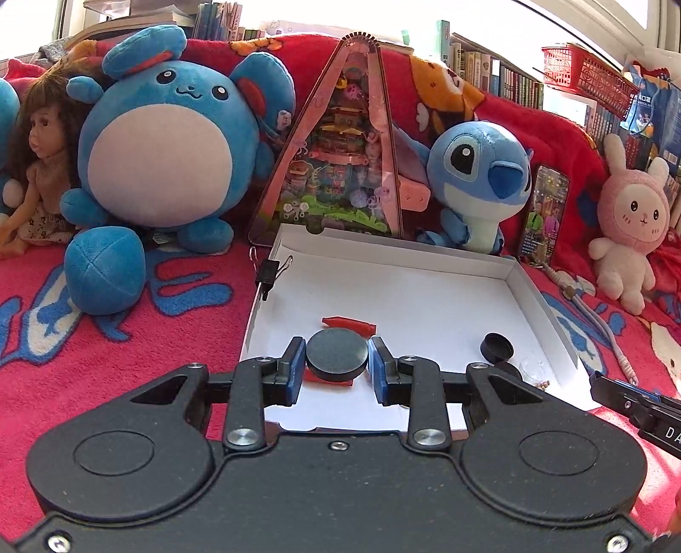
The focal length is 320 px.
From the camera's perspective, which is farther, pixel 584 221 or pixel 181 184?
pixel 584 221

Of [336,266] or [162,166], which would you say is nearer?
[162,166]

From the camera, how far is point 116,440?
4.8cm

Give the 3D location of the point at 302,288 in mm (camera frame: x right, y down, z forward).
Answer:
(-33, 19, 297)

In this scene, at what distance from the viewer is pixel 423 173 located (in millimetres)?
362

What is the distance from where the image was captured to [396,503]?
4.2 cm

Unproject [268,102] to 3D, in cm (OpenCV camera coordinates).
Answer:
(-7.1, -16.9, 28.9)

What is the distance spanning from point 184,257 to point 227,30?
0.948ft

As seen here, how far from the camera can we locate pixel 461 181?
0.324m

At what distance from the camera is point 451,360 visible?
258 mm

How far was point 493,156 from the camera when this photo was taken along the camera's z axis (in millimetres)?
301

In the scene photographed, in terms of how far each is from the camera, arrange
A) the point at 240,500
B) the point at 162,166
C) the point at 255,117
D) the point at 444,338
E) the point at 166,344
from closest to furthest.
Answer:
the point at 240,500 → the point at 166,344 → the point at 162,166 → the point at 444,338 → the point at 255,117

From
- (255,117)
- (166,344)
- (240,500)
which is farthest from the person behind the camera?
(255,117)

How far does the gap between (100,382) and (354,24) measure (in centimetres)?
64.9

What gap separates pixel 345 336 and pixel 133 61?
0.301 m

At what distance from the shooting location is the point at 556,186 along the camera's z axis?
0.422 m

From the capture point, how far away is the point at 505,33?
0.451 m

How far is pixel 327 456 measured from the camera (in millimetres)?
55

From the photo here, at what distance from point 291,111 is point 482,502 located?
33.8cm

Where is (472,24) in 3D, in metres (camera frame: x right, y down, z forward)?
(0.271, -0.491, 0.458)

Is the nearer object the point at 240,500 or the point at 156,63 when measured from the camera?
the point at 240,500

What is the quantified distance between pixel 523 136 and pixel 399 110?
0.679 feet

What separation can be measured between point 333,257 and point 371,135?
0.453 feet
